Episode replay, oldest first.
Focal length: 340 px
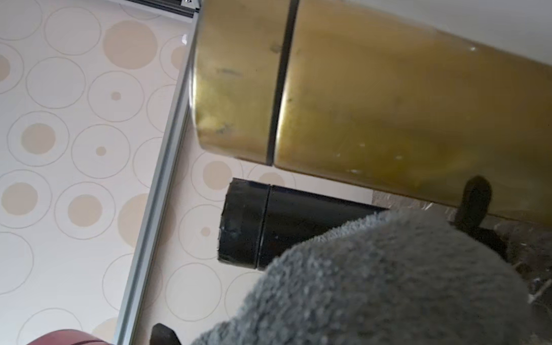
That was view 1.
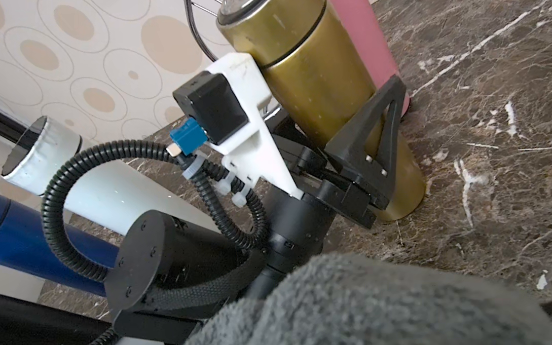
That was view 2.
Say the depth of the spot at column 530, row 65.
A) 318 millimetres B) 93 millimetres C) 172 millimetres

A

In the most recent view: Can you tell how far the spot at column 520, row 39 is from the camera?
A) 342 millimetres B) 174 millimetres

A

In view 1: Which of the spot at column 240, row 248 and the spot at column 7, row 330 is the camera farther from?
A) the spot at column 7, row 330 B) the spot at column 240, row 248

A

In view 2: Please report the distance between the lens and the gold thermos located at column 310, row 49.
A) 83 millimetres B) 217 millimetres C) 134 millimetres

B

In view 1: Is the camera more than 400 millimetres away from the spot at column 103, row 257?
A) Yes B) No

A

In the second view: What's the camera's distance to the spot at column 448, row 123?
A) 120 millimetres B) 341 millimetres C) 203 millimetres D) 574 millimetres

B

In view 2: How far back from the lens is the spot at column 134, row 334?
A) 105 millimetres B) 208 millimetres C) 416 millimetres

B

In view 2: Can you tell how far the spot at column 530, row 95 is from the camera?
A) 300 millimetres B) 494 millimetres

A

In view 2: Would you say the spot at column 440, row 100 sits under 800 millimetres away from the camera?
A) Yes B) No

A

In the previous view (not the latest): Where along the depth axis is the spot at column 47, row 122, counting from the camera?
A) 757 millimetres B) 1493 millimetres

A

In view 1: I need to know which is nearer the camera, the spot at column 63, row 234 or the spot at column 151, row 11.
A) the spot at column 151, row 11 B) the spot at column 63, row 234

B

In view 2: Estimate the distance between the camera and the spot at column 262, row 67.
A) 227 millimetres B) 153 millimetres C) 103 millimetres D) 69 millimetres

A

